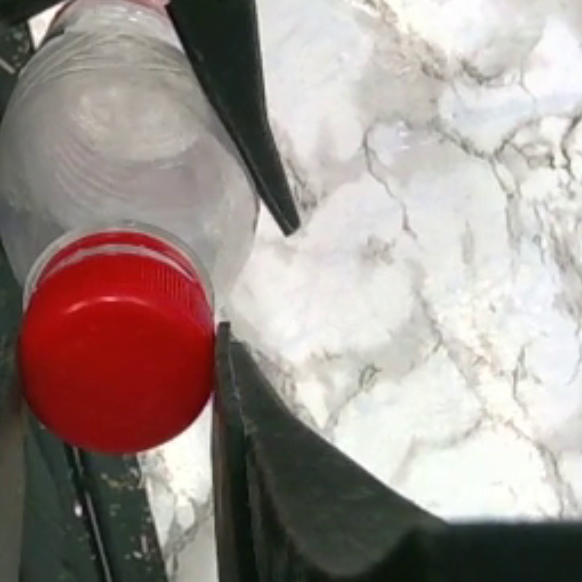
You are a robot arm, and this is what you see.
- Work out which of the bottle and the red cap is closer to the camera.
- The red cap
- Report the point-to-point distance between the bottle at (x=122, y=186) and the red cap at (x=117, y=341). In cm, please. Roughly is fine.
- Roughly 4cm
- Does the red cap measure less than 6cm from side to side?
- Yep
